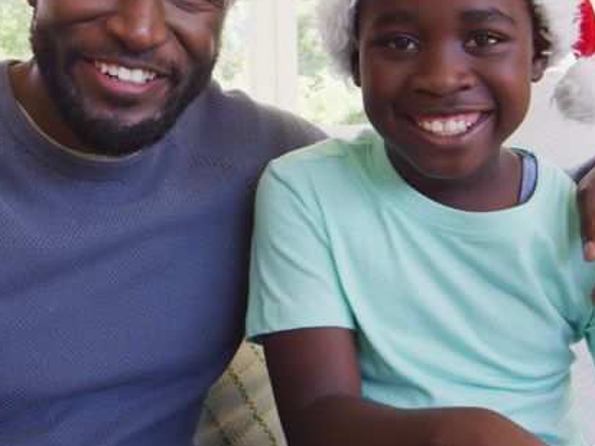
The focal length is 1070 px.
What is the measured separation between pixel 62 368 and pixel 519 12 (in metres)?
0.57

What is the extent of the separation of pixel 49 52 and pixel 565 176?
557 mm

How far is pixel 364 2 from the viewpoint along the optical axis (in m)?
1.11

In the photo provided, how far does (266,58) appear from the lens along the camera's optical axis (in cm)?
498

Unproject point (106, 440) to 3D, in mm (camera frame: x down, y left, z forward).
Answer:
(213, 188, 1053)

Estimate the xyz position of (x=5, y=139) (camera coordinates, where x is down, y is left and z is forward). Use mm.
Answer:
(-83, 291, 1052)

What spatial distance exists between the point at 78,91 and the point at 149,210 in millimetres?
141

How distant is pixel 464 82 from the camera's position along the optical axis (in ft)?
3.34

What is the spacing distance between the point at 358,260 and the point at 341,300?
0.05m

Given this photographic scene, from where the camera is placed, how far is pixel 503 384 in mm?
1063

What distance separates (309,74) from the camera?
512 cm

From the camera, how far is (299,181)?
111 centimetres

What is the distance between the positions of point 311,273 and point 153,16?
30cm

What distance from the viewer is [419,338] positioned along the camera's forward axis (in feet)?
3.48

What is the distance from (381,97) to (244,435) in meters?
0.48

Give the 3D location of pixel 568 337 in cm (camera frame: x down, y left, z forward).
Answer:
(11, -27, 109)

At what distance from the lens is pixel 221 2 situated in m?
1.14

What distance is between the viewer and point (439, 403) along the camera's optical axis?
1.03 metres
